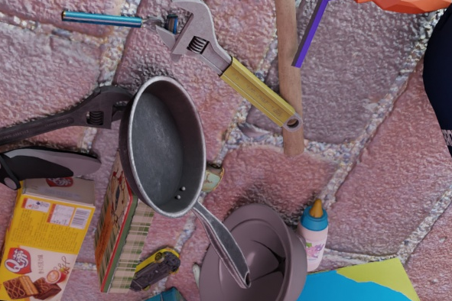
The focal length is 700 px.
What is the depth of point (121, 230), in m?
1.01
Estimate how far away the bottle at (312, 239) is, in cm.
115.0
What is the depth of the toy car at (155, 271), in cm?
117.4
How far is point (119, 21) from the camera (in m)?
0.87
